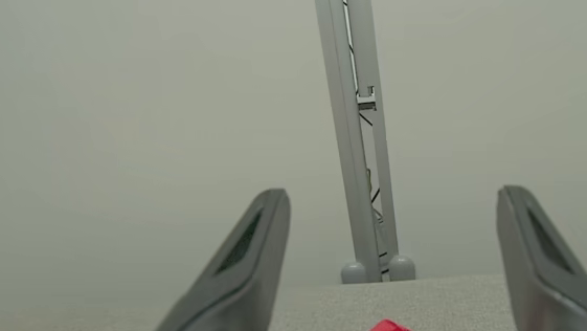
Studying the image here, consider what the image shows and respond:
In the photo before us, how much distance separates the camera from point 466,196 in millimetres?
697

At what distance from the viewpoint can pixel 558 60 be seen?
24.33 inches

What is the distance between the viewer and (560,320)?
0.073 meters

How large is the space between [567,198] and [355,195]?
29.8cm

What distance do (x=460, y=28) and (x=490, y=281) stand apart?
34.5 cm

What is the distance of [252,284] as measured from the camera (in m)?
0.086

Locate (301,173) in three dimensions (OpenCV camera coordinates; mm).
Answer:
(13, 10, 732)

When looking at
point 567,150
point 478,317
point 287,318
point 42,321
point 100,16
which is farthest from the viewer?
point 100,16

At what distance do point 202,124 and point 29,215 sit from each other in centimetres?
30.7

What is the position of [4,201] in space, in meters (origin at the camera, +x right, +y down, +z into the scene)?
(-0.419, 0.052, 0.840)

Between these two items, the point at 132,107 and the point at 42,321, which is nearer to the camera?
the point at 42,321

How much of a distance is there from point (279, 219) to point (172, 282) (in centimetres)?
75.6

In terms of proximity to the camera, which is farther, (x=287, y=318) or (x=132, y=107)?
(x=132, y=107)

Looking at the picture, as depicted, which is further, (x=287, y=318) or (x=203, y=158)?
(x=203, y=158)

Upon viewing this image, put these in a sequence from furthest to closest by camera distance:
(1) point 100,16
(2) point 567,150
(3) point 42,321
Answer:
(1) point 100,16
(2) point 567,150
(3) point 42,321

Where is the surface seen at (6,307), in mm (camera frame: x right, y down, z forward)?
(-442, 221, 892)

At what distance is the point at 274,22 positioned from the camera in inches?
26.86

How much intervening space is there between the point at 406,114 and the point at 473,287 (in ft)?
1.007

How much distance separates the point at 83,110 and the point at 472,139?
0.540m

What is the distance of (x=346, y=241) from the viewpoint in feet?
2.454

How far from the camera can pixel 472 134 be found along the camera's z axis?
0.671m

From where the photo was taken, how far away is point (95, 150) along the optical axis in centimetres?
78.6

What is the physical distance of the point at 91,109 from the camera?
0.770 metres
